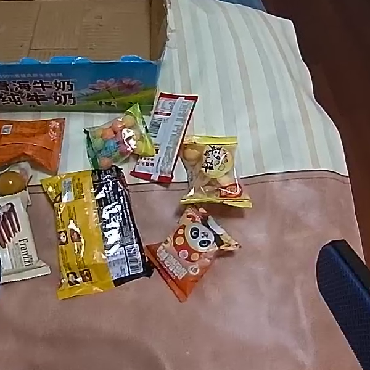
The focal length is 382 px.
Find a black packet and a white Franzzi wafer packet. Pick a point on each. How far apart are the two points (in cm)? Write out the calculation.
Black packet: pixel (120, 219), depth: about 48.2 cm
White Franzzi wafer packet: pixel (15, 239), depth: about 46.9 cm
Offset across the image: about 14.5 cm
Depth offset = 48.2 - 46.9 = 1.3 cm
Straight-line distance = sqrt(offset across the image^2 + depth offset^2) = sqrt(14.5^2 + 1.3^2) = 14.6 cm
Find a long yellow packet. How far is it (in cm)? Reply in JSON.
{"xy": [77, 232], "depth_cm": 46.7}
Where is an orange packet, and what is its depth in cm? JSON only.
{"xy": [29, 143], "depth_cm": 52.9}
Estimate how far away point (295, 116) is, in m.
0.580
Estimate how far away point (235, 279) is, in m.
0.448
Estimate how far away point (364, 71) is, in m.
1.674
